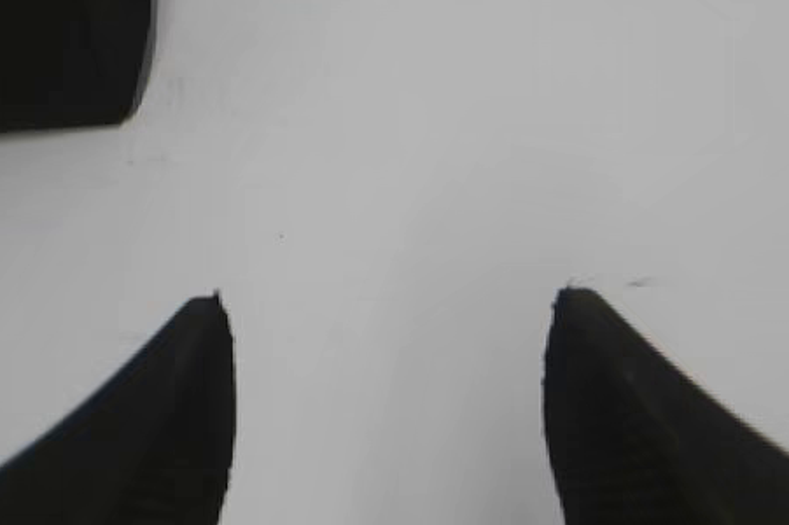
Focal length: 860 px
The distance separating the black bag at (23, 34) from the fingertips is 34.6 cm.
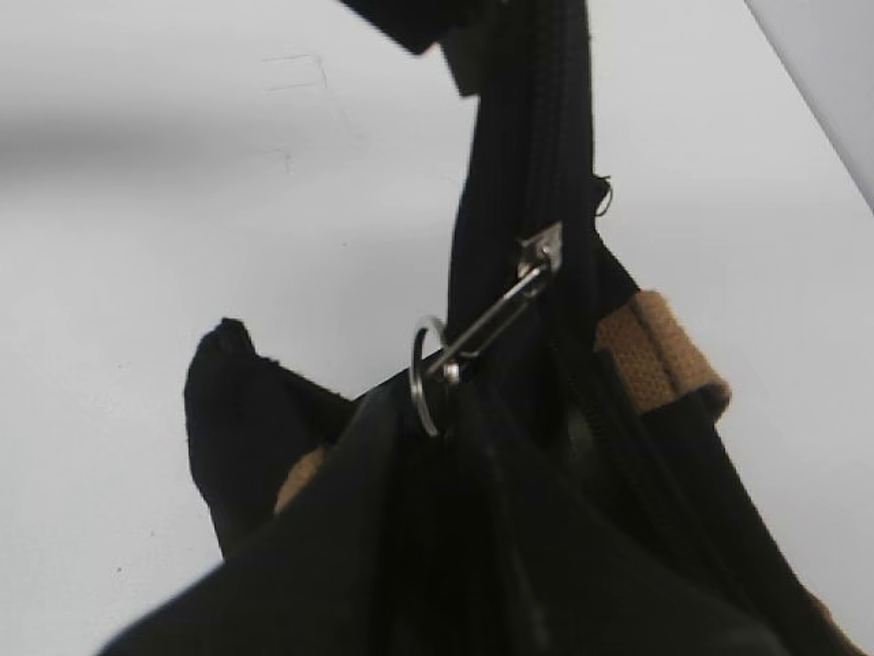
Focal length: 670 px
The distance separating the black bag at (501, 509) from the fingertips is 4.1 cm.
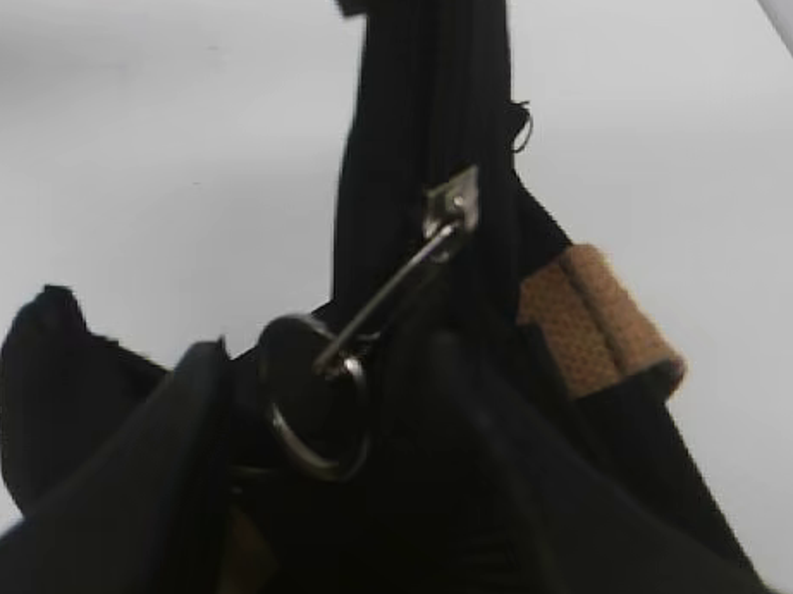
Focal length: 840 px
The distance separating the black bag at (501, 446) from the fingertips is 3.7 cm.
